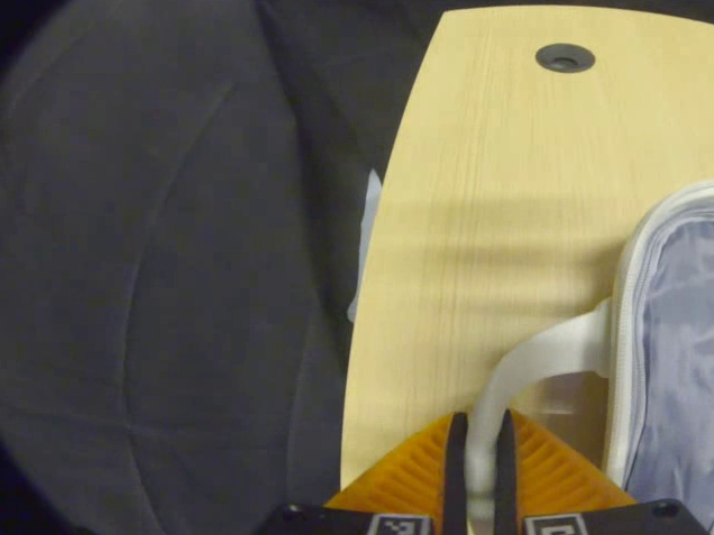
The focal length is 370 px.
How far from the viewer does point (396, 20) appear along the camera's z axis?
575 millimetres

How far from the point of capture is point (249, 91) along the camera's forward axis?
24.58 inches

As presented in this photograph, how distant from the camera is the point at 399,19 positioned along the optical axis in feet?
1.870

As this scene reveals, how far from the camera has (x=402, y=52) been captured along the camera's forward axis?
65.3 cm

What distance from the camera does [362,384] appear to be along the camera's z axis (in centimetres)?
22.8

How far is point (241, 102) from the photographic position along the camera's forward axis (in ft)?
2.022

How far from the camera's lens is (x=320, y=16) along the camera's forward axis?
0.600 m

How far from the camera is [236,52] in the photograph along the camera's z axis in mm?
551

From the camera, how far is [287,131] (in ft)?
2.416
